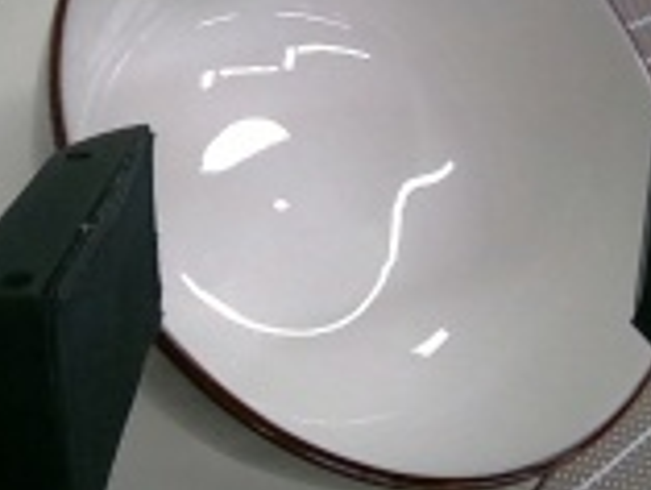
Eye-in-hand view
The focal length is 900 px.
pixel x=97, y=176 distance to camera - 0.09 metres
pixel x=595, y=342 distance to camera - 0.19 metres
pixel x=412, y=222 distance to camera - 0.22 metres
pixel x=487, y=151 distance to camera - 0.22 metres
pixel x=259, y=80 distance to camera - 0.21 metres
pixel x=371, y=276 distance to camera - 0.21 metres
